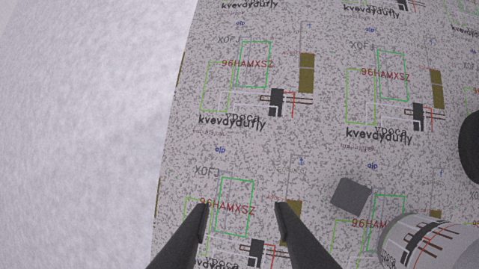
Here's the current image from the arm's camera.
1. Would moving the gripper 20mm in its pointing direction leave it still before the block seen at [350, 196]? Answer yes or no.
Yes.
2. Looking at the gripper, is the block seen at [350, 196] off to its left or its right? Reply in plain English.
The lateral correction needed for the block seen at [350, 196] is to the right.
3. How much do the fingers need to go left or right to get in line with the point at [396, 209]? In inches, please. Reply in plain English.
With respect to the gripper tips, the lateral displacement of the point at [396, 209] is 6.3in to the right.
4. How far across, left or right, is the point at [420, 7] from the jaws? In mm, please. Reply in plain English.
The lateral offset of the point at [420, 7] from the gripper fingertips is 248mm to the right.
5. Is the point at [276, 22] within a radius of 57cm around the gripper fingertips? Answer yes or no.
Yes.
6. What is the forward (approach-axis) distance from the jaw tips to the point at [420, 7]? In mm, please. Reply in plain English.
Moving straight along its axis, the tool tip reaches the level of the point at [420, 7] after 127mm.
